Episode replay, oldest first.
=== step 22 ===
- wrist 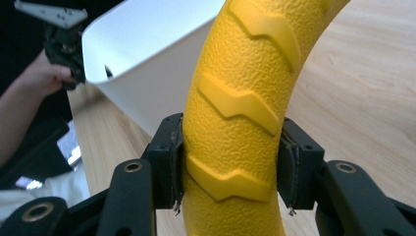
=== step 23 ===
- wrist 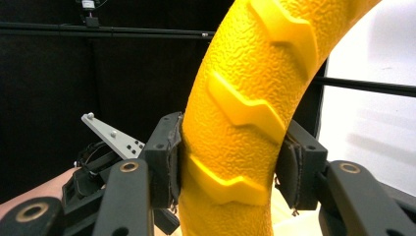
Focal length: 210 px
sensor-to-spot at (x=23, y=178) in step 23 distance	934 mm.
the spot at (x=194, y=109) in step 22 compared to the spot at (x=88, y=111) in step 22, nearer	The spot at (x=194, y=109) in step 22.
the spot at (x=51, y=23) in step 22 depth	333 mm.
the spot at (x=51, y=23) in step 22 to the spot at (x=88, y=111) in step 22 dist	184 mm.
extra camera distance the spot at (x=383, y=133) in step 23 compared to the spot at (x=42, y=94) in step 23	495 mm.
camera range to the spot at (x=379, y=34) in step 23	1278 mm.
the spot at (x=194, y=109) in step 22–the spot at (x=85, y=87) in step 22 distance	556 mm.
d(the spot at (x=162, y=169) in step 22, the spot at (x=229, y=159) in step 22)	23 mm.
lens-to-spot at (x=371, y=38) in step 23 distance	1315 mm.
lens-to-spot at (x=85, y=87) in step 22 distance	533 mm.
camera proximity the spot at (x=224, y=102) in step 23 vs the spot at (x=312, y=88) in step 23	The spot at (x=224, y=102) in step 23.
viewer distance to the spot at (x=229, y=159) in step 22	68 mm.
